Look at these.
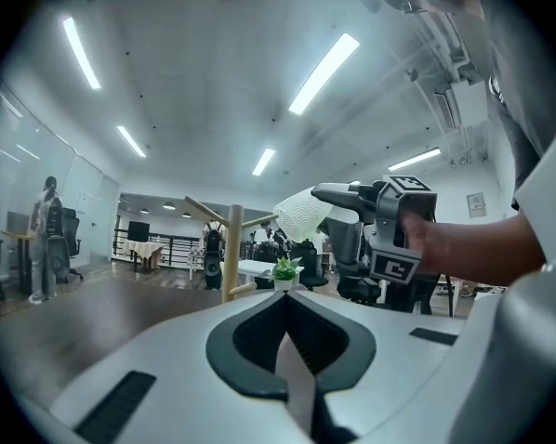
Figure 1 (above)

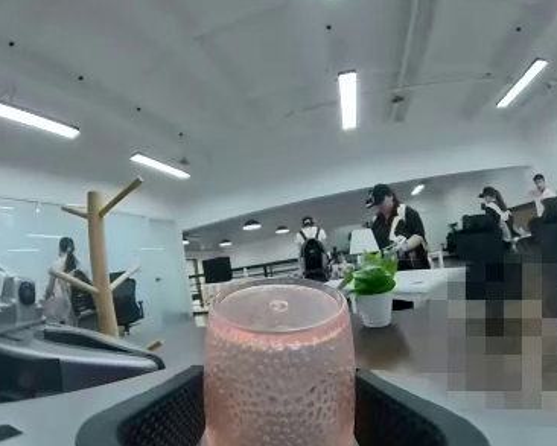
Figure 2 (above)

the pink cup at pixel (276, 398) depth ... 0.2 ft
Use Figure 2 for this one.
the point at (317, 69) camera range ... 10.4 ft
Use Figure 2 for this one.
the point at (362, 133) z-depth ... 14.4 ft
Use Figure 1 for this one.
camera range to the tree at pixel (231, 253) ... 0.6 ft
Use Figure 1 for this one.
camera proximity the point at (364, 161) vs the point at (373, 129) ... the point at (373, 129)
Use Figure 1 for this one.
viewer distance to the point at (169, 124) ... 8.5 ft
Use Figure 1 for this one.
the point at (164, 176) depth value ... 11.9 ft
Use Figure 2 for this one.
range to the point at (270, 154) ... 16.1 ft
